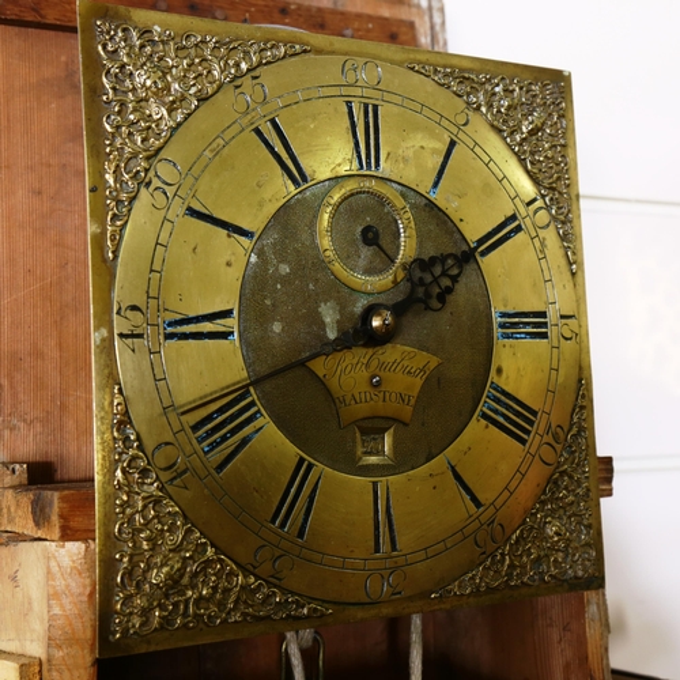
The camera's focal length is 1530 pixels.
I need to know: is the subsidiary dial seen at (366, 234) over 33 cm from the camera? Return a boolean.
True
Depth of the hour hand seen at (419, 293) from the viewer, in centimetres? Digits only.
78.7
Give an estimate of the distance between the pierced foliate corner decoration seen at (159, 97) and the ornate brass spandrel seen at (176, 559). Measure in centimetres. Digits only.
22.2
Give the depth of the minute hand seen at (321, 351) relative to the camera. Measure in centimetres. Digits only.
75.3
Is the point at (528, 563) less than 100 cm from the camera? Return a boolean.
True
